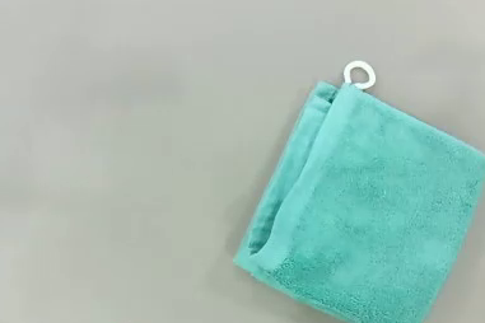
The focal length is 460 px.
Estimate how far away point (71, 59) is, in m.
0.391
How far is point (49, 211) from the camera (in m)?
0.386
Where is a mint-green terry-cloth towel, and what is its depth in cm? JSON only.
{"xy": [357, 232], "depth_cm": 37.5}
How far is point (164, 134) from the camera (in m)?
0.393
